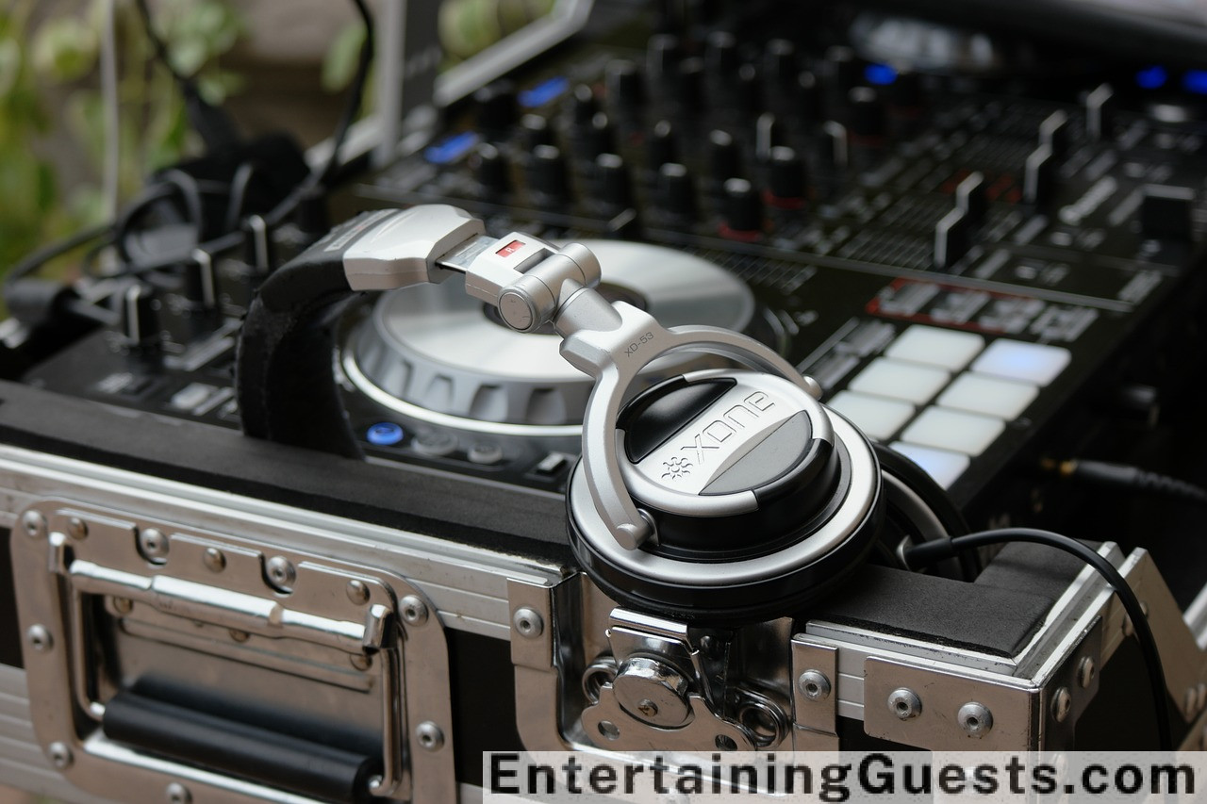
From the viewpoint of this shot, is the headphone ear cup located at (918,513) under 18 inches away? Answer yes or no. No.
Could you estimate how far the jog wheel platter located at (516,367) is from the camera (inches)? 35.4 inches.
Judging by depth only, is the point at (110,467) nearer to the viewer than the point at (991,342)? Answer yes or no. Yes.
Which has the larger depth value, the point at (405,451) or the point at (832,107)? The point at (832,107).
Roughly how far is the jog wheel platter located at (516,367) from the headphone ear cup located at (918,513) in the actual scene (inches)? 7.4 inches.
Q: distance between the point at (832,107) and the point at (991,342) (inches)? 10.9 inches.
